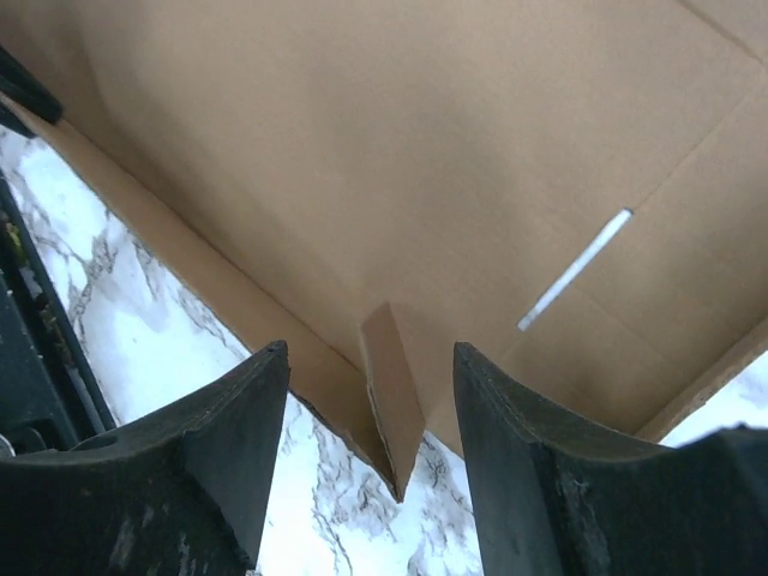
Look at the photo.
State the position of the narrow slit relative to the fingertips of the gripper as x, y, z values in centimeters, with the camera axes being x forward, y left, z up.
[2.4, -9.1, 4.5]
